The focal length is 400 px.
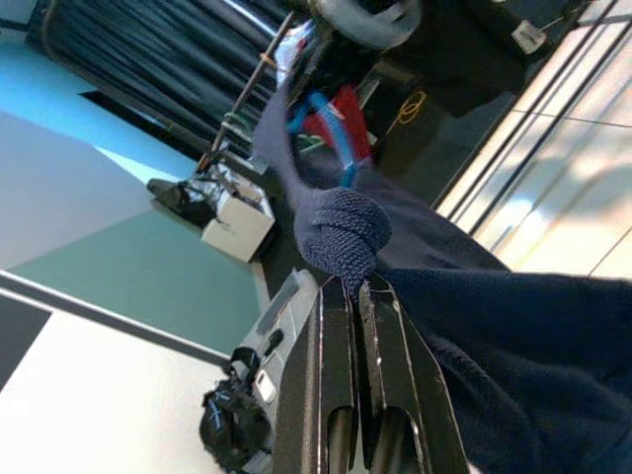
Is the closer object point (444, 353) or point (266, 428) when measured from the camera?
point (444, 353)

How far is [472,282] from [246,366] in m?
1.22

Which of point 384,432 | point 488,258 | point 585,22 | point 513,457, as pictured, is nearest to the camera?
point 384,432

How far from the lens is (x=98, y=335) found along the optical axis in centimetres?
125.1

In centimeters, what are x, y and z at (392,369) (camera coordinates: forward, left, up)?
(6.8, -1.3, -2.3)

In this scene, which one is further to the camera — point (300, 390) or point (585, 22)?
point (585, 22)

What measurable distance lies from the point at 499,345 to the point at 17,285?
1.49 m

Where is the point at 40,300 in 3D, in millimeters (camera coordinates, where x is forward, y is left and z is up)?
(1233, 862, -205)

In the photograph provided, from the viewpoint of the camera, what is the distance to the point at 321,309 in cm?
8.3

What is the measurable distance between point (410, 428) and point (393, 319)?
2.2 centimetres

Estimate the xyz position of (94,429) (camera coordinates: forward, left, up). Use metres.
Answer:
(1.001, 0.566, -0.490)

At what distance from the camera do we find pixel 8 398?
953 millimetres

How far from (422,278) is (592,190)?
1100 mm

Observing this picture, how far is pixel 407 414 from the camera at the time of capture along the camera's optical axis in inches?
2.42

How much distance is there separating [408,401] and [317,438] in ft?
0.05

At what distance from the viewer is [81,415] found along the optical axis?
101.2cm

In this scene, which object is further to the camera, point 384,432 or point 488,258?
point 488,258

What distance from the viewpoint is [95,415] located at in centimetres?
103.1

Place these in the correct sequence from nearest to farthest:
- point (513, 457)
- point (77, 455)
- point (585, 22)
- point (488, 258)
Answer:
point (513, 457) < point (488, 258) < point (77, 455) < point (585, 22)

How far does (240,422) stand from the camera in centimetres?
100.9

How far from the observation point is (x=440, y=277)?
0.371 feet

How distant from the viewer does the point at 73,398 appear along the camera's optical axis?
103.7 centimetres

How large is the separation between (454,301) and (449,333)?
0.034 feet
